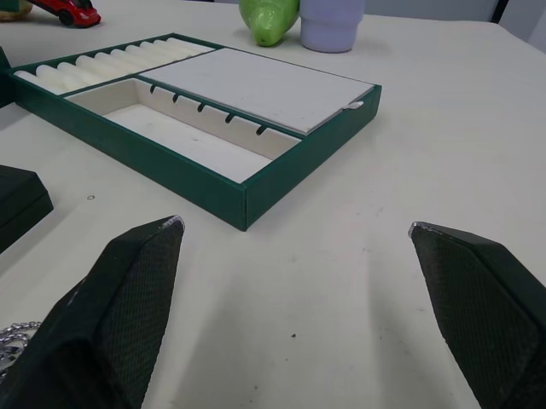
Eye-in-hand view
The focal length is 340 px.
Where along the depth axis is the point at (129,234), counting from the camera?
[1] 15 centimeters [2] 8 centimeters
2
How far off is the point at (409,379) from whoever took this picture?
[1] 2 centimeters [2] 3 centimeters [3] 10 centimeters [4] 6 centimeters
3
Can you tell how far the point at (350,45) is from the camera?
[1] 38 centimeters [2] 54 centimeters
1
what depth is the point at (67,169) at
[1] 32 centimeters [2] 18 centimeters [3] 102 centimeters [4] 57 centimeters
2
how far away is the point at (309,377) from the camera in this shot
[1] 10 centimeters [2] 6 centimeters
1
